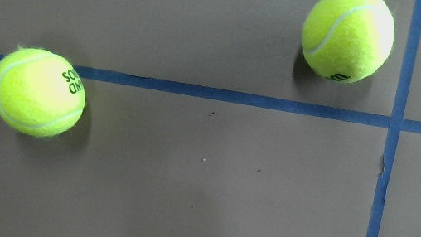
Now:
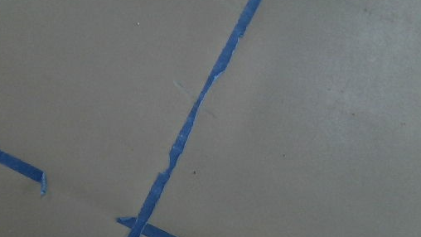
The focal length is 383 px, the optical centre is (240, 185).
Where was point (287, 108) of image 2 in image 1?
out of view
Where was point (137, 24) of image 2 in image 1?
out of view
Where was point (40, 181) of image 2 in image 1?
out of view
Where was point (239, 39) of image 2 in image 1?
out of view
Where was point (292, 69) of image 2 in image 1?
out of view
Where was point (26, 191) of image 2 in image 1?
out of view
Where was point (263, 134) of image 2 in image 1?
out of view
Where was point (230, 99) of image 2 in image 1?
out of view
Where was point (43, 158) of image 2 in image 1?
out of view
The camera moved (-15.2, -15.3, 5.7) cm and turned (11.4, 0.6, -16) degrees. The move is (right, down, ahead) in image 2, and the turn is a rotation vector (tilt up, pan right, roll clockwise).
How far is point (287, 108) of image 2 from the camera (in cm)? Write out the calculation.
Match in image 1: out of view, so can't triangulate
Estimated depth ≈ 31.7 cm
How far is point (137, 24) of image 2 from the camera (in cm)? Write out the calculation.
Match in image 1: out of view, so can't triangulate
Estimated depth ≈ 33.1 cm
